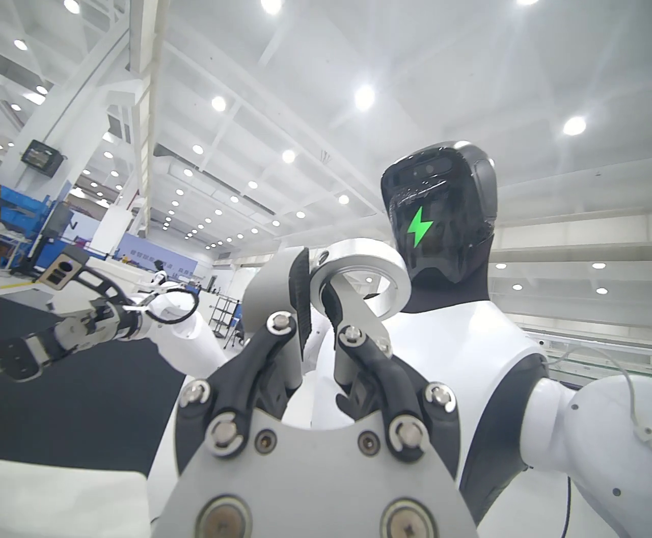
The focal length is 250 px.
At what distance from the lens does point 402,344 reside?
301 millimetres

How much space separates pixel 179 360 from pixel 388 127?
17.867 ft

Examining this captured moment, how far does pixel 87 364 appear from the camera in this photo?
2.931 ft

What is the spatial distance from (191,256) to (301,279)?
8577 millimetres

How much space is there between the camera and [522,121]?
3.959 m

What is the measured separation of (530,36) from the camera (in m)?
2.987

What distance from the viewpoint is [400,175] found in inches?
15.23

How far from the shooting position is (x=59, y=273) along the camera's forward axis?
331 mm

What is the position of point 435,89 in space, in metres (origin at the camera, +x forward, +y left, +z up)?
(3.969, -2.006, 3.113)

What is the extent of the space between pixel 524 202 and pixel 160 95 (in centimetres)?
859.5

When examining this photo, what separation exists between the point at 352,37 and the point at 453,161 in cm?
489.9

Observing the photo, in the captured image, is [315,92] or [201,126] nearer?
[315,92]

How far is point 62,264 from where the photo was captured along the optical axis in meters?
0.328

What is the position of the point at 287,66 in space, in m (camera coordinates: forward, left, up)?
(4.249, 0.560, 3.731)

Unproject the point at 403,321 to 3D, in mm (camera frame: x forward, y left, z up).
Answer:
(331, -117, -67)

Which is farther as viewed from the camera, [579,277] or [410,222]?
[579,277]

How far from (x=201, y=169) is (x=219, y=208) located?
138.6cm

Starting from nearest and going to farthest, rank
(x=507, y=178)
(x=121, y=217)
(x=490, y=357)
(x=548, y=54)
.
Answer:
(x=490, y=357)
(x=548, y=54)
(x=507, y=178)
(x=121, y=217)

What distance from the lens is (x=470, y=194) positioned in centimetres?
33.6

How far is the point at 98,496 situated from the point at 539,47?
5807 millimetres

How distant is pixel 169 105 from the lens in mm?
5439

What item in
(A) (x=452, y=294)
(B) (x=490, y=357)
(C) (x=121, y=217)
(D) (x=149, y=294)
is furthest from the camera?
(C) (x=121, y=217)

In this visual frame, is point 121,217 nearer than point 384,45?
No
